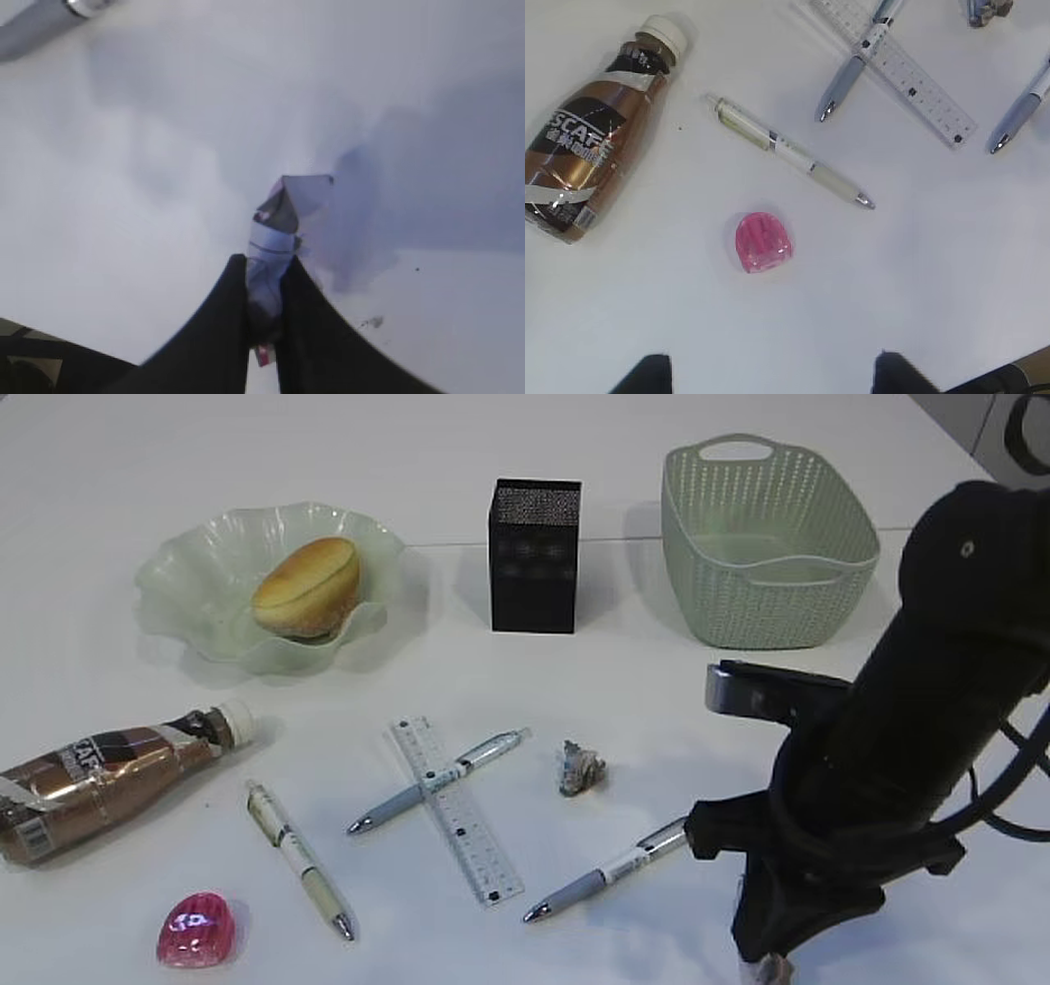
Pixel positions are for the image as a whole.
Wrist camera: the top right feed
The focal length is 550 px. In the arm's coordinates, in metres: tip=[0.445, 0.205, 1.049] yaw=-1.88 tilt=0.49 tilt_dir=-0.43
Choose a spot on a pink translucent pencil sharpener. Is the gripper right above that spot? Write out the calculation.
Pink translucent pencil sharpener: at (766, 239)
Going straight down, the gripper lands at: (739, 338)
Offset right in the image ≈ 0.018 m
Offset up in the image ≈ 0.070 m
Image right, in the arm's axes = (cos(yaw), sin(yaw)) = (cos(-1.88), sin(-1.88)) = (-0.304, -0.953)
Image up, in the arm's axes = (-sin(yaw), cos(yaw)) = (0.953, -0.304)
Move = offset right × image right + offset up × image up = 0.018 × (-0.304, -0.953) + 0.070 × (0.953, -0.304) = (0.061, -0.038) m
Target = tip + move = (0.445, 0.205) + (0.061, -0.038) = (0.506, 0.167) m
Distance to move = √(0.061² + (-0.038)²) = 0.072 m
Lined up (within 0.02 m)? 0.072 ≥ 0.02, so no
